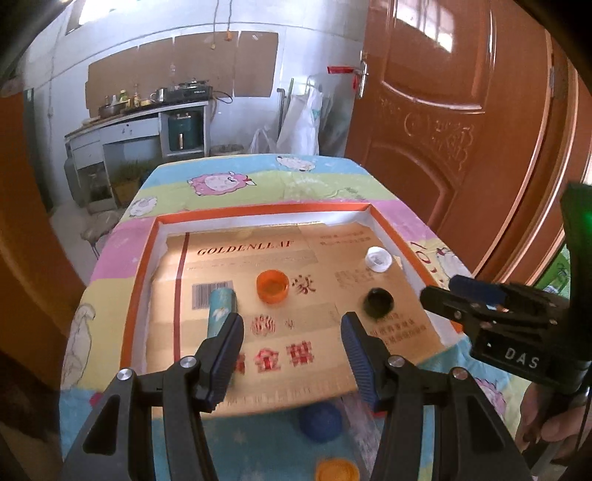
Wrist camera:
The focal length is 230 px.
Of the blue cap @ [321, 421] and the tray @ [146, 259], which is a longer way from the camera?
The tray is farther.
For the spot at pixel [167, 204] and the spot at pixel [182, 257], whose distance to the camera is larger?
Probably the spot at pixel [167, 204].
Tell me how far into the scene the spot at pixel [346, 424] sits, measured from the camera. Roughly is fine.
Depth: 13 centimeters.
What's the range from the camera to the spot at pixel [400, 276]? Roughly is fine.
About 25 centimeters.
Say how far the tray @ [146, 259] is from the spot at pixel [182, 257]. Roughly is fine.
Approximately 4 centimeters.
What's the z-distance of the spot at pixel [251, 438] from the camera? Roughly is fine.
That's 12 centimeters.
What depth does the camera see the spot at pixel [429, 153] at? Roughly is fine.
It's about 56 centimeters away.
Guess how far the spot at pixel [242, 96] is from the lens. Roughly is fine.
Somewhere near 154 centimeters.
